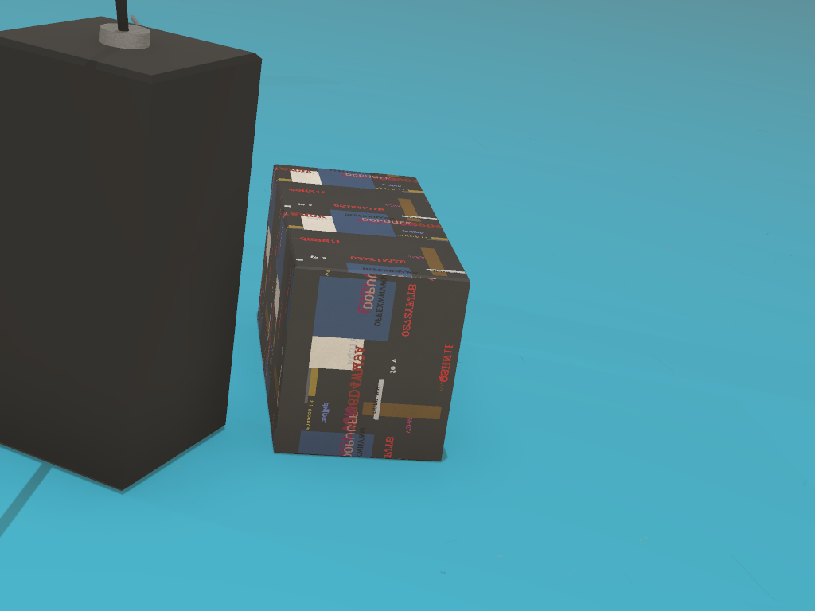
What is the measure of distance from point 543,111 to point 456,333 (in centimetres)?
66.4

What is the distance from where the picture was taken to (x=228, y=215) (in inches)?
19.61

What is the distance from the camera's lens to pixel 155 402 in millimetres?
487

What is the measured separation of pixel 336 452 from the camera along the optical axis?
53.1cm

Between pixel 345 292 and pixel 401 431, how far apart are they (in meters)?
0.06

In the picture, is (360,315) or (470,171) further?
(470,171)

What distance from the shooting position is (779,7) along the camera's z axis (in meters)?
2.03

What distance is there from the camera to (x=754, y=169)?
106.4 cm

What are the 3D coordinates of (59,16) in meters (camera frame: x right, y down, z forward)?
(-0.313, -0.260, 1.246)

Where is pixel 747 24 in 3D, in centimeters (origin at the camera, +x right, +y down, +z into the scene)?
(44.6, -36.9, 181.7)

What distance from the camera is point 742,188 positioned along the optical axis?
1.00m

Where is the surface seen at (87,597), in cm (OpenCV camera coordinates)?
(-9.8, 8.9, 42.5)

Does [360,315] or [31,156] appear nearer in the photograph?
[31,156]

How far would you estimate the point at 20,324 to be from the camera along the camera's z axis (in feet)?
1.59

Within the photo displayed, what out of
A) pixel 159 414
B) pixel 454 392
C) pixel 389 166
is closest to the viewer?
pixel 159 414

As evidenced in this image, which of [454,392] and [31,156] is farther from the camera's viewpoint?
[454,392]

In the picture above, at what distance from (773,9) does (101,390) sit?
1.71m

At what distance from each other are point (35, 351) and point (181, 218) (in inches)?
2.81

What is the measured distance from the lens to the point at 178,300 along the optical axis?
1.583ft

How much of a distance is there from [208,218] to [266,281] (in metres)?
0.13

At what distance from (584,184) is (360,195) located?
0.39 meters

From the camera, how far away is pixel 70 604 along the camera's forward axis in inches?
16.55

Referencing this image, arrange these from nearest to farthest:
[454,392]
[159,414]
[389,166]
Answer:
1. [159,414]
2. [454,392]
3. [389,166]
